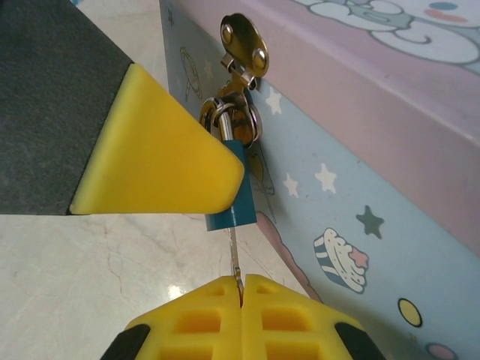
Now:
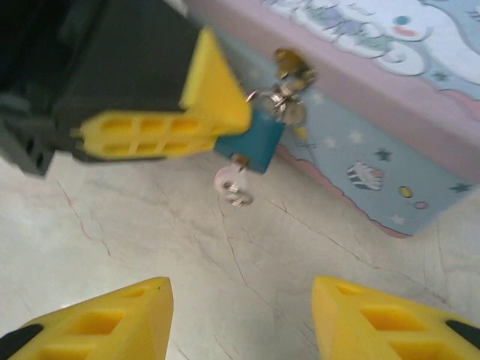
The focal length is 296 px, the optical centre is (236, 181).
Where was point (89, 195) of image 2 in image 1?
[120, 229]
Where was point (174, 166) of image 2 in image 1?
[191, 215]
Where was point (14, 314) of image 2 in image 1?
[51, 322]
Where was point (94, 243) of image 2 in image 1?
[113, 276]
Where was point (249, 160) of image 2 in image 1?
moved
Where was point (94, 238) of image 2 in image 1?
[114, 272]
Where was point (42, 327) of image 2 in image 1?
on the gripper
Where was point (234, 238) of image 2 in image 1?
hidden
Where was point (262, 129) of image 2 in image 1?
moved
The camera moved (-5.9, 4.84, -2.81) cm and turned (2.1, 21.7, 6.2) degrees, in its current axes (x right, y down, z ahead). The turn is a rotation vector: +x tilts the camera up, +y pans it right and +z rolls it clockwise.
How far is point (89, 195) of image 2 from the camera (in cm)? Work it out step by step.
Same point in image 1: (120, 229)
Lens distortion: small
Corrected for the turn = (120, 229) rotated by (-2.1, -21.7, -6.2) degrees = (-33, 278)
Disparity in x = -33 - 89 = -122 px
Pixels from centre = -33 - 236 = -269 px
Depth = (focal length × move right - pixels from centre × move ahead) / disparity = (296 × (-5.9) - (-269) × (-2.81)) / (-122) = (-1746.4 - 755.89) / (-122) = -2502.29 / (-122) = 20.5 cm
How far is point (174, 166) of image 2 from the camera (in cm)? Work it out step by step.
Same point in image 1: (191, 215)
Lens distortion: small
Corrected for the turn = (191, 215) rotated by (-2.1, -21.7, -6.2) degrees = (68, 244)
Disparity in x = 68 - 174 = -106 px
Pixels from centre = 68 - 236 = -168 px
Depth = (focal length × move right - pixels from centre × move ahead) / disparity = (296 × (-5.9) - (-168) × (-2.81)) / (-106) = (-1746.4 - 472.08) / (-106) = -2218.48 / (-106) = 20.9 cm
